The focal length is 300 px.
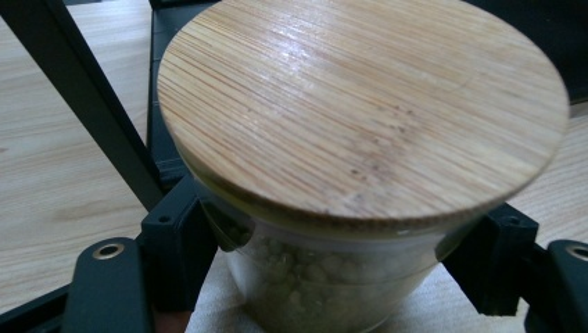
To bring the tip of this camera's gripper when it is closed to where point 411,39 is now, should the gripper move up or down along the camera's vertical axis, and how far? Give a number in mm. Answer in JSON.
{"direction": "up", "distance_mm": 29}

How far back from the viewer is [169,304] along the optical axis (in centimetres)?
6.6

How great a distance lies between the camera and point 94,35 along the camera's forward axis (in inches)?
9.56

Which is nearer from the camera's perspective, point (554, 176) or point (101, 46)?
point (554, 176)

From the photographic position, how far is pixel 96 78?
0.273 feet

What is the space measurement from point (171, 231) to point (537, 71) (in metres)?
0.070

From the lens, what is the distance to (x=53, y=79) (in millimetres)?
77

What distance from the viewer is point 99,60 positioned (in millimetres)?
218

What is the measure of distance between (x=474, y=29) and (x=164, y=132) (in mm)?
140

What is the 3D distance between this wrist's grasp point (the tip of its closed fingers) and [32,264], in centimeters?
11.8

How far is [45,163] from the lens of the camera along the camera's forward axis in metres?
0.154

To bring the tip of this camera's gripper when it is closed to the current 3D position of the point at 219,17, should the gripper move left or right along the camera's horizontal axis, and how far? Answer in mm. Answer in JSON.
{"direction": "left", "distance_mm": 23}

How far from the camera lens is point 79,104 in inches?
3.35

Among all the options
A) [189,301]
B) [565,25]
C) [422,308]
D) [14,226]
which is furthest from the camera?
[565,25]

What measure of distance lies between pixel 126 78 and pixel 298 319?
20.1 cm

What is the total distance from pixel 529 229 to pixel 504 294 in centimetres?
1.6

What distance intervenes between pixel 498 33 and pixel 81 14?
13.16 inches

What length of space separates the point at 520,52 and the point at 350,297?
2.00 inches

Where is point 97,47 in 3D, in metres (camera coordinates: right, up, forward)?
(-0.151, 0.092, 0.230)

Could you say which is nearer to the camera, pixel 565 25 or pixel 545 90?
pixel 545 90

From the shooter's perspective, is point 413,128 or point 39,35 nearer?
point 413,128

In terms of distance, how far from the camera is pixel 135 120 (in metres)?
0.175

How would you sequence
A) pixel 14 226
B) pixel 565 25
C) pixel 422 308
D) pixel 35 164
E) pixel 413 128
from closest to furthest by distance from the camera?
1. pixel 413 128
2. pixel 422 308
3. pixel 14 226
4. pixel 35 164
5. pixel 565 25

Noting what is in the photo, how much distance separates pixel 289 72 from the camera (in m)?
0.046

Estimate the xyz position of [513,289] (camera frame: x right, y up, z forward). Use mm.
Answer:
(48, -27, 66)

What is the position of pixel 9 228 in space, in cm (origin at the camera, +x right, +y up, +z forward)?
(-12.4, -2.7, 13.0)

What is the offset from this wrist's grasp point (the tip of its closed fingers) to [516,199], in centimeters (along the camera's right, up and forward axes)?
(9.3, -0.7, 2.4)
